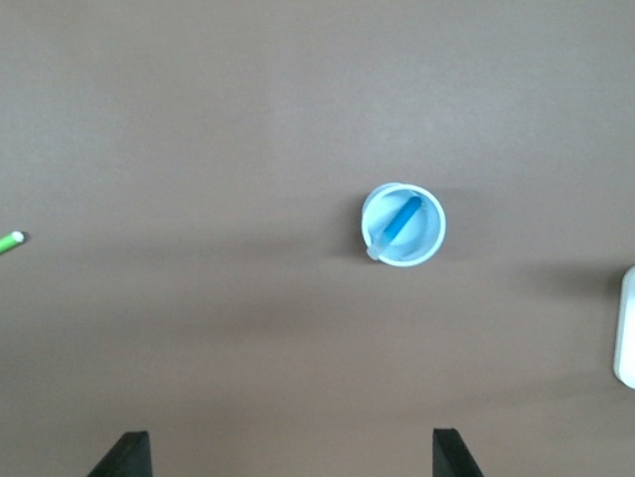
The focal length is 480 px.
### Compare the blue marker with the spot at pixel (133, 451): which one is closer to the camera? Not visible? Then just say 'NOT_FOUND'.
The spot at pixel (133, 451) is closer.

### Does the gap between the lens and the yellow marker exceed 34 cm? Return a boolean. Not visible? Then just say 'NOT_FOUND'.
NOT_FOUND

